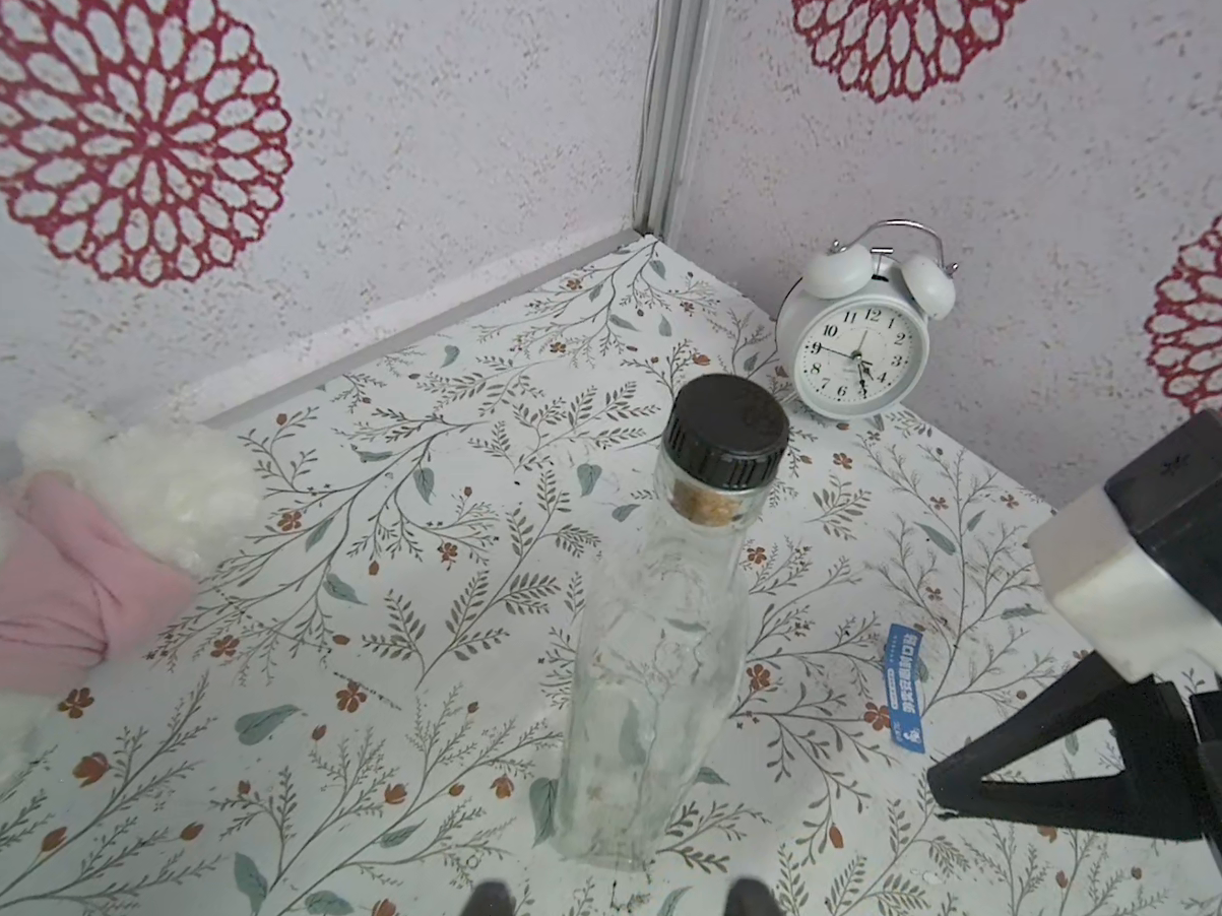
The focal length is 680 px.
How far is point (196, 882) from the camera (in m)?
0.319
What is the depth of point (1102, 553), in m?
0.144
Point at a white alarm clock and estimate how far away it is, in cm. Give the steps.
Pixel: (856, 313)
Edges: (794, 284), (929, 345)
Size in the image = √((929 - 794)² + (345 - 284)²) = 148 px
Real size ≈ 11.1 cm
Depth = focal length · real size / size in the image = 680 · 11.1 / 148 = 51.0 cm
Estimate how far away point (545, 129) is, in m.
0.606
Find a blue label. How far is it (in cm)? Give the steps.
Pixel: (904, 643)
Edges: (901, 624), (905, 748)
Size in the image = √((905 - 901)² + (748 - 624)²) = 124 px
Real size ≈ 7.3 cm
Depth = focal length · real size / size in the image = 680 · 7.3 / 124 = 40.0 cm
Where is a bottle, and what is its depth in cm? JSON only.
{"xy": [660, 651], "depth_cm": 20.9}
